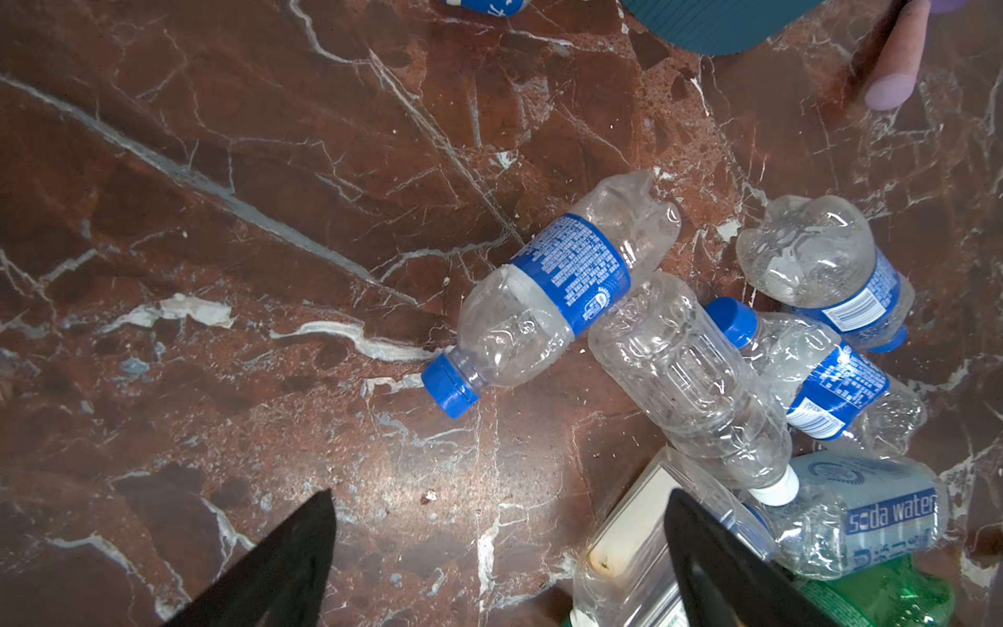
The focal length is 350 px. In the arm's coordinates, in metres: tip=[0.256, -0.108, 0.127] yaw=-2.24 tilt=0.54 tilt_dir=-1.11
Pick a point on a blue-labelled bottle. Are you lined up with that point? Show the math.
Blue-labelled bottle: pixel (538, 301)
Where the gripper would land: (453, 422)
Gap right in the picture ≈ 0.037 m
Gap up in the picture ≈ 0.057 m
Picture right, in the arm's axes = (cos(yaw), sin(yaw)) = (cos(-2.24), sin(-2.24)) = (-0.620, -0.784)
Picture up, in the arm's axes = (-sin(yaw), cos(yaw)) = (0.784, -0.620)
Move = gap right × picture right + gap up × picture up = 0.037 × (-0.620, -0.784) + 0.057 × (0.784, -0.620) = (0.022, -0.064) m
New position = tip + move = (0.256, -0.108) + (0.022, -0.064) = (0.278, -0.172) m
Length of the move = √(0.022² + (-0.064)²) = 0.068 m
Lined up (within 0.02 m)? 0.068 ≥ 0.02, so no
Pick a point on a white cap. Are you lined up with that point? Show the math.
White cap: pixel (778, 495)
Where the gripper would land: (453, 422)
Gap right in the picture ≈ 0.204 m
Gap up in the picture ≈ -0.056 m
Picture right, in the arm's axes = (cos(yaw), sin(yaw)) = (cos(-2.24), sin(-2.24)) = (-0.620, -0.784)
Picture up, in the arm's axes = (-sin(yaw), cos(yaw)) = (0.784, -0.620)
Move = gap right × picture right + gap up × picture up = 0.204 × (-0.620, -0.784) + (-0.056) × (0.784, -0.620) = (-0.170, -0.125) m
New position = tip + move = (0.256, -0.108) + (-0.170, -0.125) = (0.086, -0.233) m
Length of the move = √((-0.170)² + (-0.125)²) = 0.211 m
Lined up (within 0.02 m)? 0.211 ≥ 0.02, so no
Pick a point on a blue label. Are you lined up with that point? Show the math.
Blue label: pixel (572, 262)
Where the gripper would land: (453, 422)
Gap right in the picture ≈ 0.054 m
Gap up in the picture ≈ 0.075 m
Picture right, in the arm's axes = (cos(yaw), sin(yaw)) = (cos(-2.24), sin(-2.24)) = (-0.620, -0.784)
Picture up, in the arm's axes = (-sin(yaw), cos(yaw)) = (0.784, -0.620)
Move = gap right × picture right + gap up × picture up = 0.054 × (-0.620, -0.784) + 0.075 × (0.784, -0.620) = (0.025, -0.089) m
New position = tip + move = (0.256, -0.108) + (0.025, -0.089) = (0.281, -0.197) m
Length of the move = √(0.025² + (-0.089)²) = 0.092 m
Lined up (within 0.02 m)? 0.092 ≥ 0.02, so no
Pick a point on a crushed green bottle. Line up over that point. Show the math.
Crushed green bottle: pixel (886, 595)
Where the gripper would land: (453, 422)
Gap right in the picture ≈ 0.293 m
Gap up in the picture ≈ -0.128 m
Picture right, in the arm's axes = (cos(yaw), sin(yaw)) = (cos(-2.24), sin(-2.24)) = (-0.620, -0.784)
Picture up, in the arm's axes = (-sin(yaw), cos(yaw)) = (0.784, -0.620)
Move = gap right × picture right + gap up × picture up = 0.293 × (-0.620, -0.784) + (-0.128) × (0.784, -0.620) = (-0.282, -0.150) m
New position = tip + move = (0.256, -0.108) + (-0.282, -0.150) = (-0.026, -0.258) m
Length of the move = √((-0.282)² + (-0.150)²) = 0.319 m
Already lined up (within 0.02 m)? 0.319 ≥ 0.02, so no
